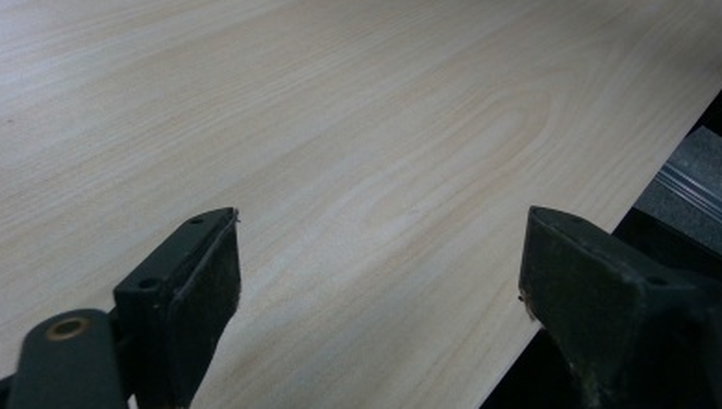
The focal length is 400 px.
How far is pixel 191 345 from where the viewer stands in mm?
69

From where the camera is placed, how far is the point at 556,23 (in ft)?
0.825

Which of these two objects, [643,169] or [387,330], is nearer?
[387,330]

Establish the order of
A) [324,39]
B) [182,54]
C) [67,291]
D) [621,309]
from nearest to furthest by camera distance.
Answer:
[621,309] < [67,291] < [182,54] < [324,39]

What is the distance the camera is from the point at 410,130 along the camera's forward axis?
17.8 cm

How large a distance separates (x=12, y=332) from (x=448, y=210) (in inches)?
5.68

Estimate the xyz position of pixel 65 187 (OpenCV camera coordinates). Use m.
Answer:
(-0.102, -0.006, 0.135)

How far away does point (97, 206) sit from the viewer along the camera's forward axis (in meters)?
0.133

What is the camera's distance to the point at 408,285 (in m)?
0.137

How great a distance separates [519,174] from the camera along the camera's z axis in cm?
17.5

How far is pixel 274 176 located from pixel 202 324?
85 mm

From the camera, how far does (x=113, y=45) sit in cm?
17.6

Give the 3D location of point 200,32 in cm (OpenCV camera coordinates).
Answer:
(-7.8, -8.3, 19.1)

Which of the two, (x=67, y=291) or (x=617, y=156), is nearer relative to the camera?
(x=67, y=291)

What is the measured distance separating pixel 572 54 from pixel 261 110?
0.183m

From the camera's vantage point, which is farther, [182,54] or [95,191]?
[182,54]

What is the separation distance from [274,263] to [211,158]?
5.1 centimetres

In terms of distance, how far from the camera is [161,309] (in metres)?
0.061

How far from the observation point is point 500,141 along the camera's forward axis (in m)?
0.184

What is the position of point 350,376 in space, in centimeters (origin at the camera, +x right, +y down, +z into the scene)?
(-0.3, 5.1, 11.8)

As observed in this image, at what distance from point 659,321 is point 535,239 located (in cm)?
3.0

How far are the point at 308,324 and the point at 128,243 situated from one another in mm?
64

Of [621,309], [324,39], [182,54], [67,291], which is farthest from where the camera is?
[324,39]
